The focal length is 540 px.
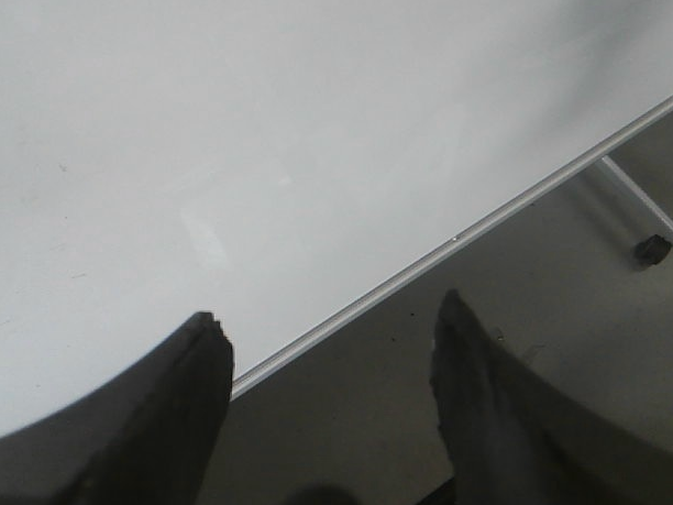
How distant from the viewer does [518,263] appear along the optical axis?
1.197 meters

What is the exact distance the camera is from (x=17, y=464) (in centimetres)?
6.7

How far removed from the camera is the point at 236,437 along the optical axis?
1.065 meters

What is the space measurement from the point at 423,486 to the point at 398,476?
0.161ft

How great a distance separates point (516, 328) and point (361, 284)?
787 mm

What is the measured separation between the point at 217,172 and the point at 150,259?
0.231ft

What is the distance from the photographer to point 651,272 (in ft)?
3.910

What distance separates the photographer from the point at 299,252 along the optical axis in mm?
406

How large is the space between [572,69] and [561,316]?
0.825m

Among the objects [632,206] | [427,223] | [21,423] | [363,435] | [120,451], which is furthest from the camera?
[632,206]

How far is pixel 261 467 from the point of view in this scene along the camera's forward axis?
3.431ft

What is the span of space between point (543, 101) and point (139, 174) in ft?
1.051

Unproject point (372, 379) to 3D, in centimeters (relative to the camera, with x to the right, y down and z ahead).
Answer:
(7.2, 25.6, 110.8)

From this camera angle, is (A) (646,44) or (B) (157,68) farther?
(A) (646,44)

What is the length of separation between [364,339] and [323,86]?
84.6 cm

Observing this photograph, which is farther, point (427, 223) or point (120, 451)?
point (427, 223)

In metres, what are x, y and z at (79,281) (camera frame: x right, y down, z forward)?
(-0.156, 0.017, 0.329)

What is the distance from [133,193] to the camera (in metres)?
0.317

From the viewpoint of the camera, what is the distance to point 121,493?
0.074 metres

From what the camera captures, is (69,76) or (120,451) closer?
(120,451)

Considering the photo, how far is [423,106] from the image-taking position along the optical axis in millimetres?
386

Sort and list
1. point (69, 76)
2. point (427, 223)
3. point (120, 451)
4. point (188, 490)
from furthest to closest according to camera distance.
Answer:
point (427, 223)
point (69, 76)
point (188, 490)
point (120, 451)

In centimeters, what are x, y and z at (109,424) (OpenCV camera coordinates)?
(-3.2, 2.4, 7.6)
